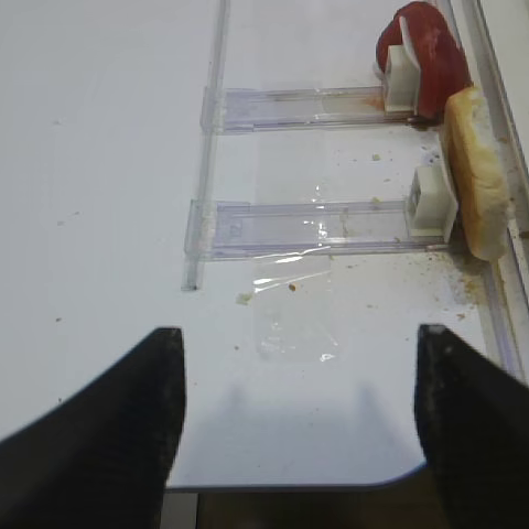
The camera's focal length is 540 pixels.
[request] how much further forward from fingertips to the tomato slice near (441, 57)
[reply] about 24.3 cm
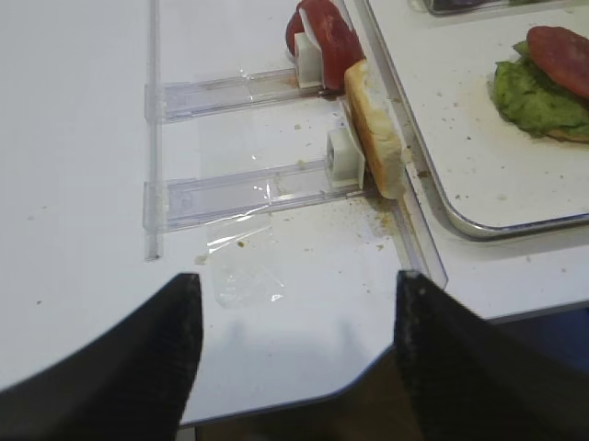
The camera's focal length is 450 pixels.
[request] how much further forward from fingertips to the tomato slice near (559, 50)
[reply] about 23.9 cm
